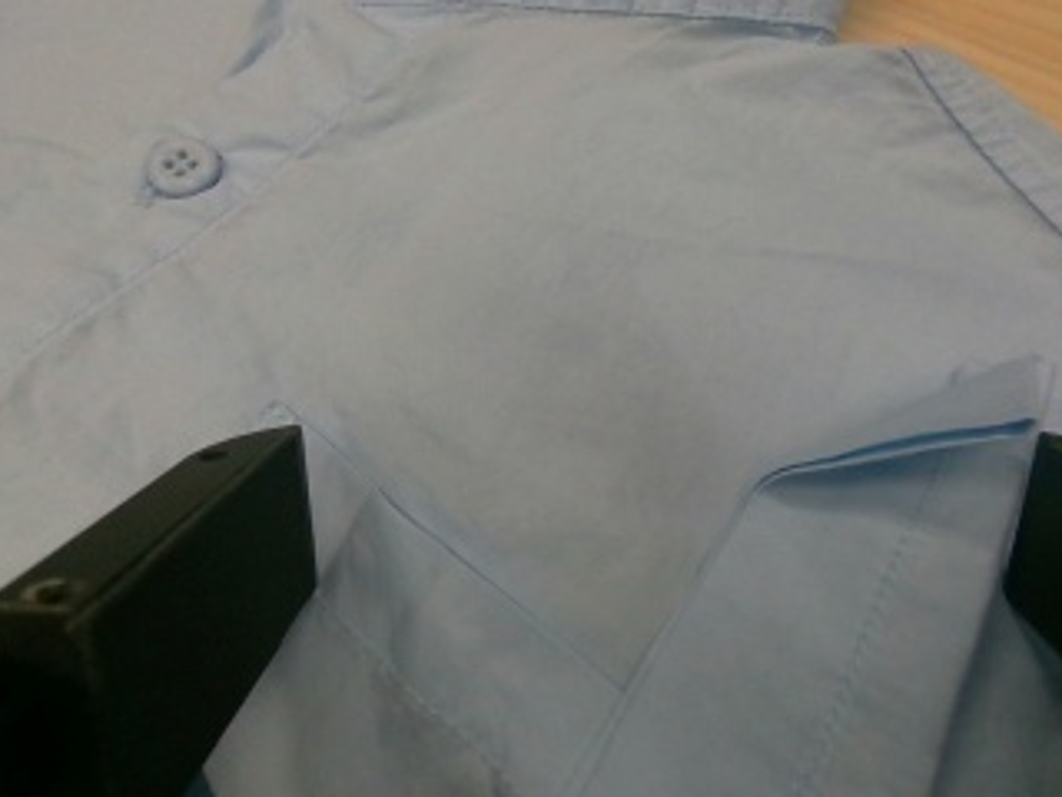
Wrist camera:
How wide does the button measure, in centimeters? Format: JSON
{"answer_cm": 1.2}
